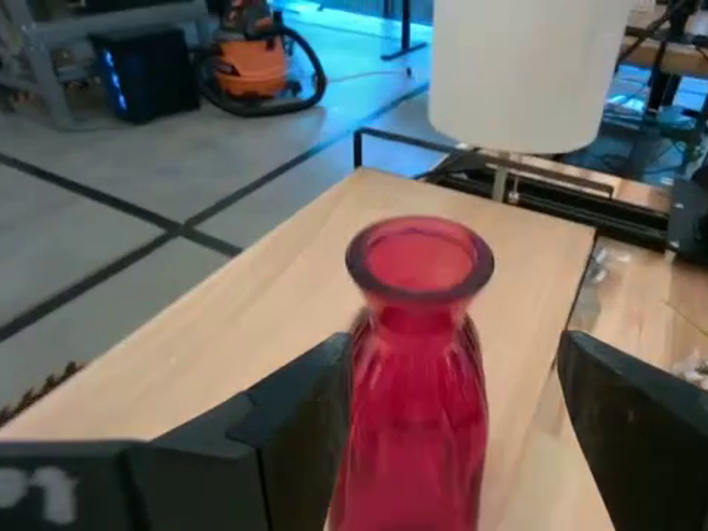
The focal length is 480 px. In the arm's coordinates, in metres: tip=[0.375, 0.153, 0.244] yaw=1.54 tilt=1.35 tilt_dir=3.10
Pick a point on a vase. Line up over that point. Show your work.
Vase: at (415, 354)
Spot straight below the gripper: (446, 460)
Gap right in the image ≈ -0.010 m
Gap up in the image ≈ 0.008 m
Image right, in the arm's axes = (cos(yaw), sin(yaw)) = (cos(1.54), sin(1.54)) = (0.031, 1.000)
Image up, in the arm's axes = (-sin(yaw), cos(yaw)) = (-1.000, 0.031)
Move = gap right · image right + gap up · image up = -0.010 · (0.031, 1.000) + 0.008 · (-1.000, 0.031) = (-0.008, -0.010) m
New position = tip + move = (0.375, 0.153) + (-0.008, -0.010) = (0.367, 0.143) m
Length of the move = √((-0.008)² + (-0.010)²) = 0.013 m
Lined up before moving (within 0.02 m)? 0.013 < 0.02, so yes
